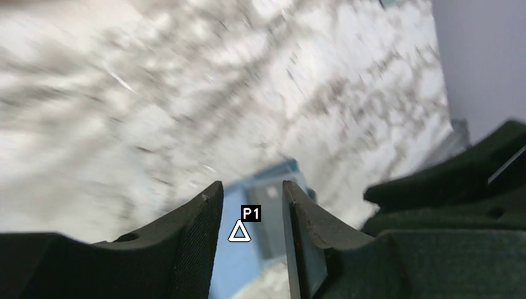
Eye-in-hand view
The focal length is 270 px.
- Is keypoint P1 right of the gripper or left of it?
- Left
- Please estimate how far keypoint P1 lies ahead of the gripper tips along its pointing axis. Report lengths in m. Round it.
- ~0.03 m
